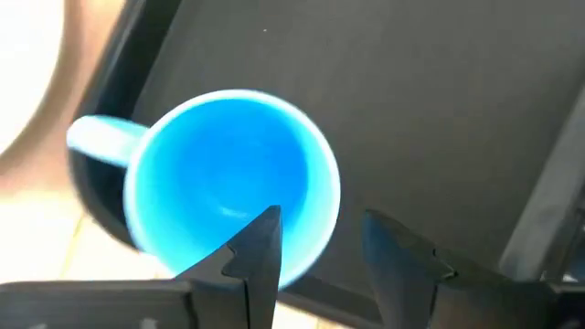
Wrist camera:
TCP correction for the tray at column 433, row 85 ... Right by 3.9 inches and up by 1.5 inches
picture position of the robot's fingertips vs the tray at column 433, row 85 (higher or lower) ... Lower
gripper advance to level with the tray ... 5.8 inches
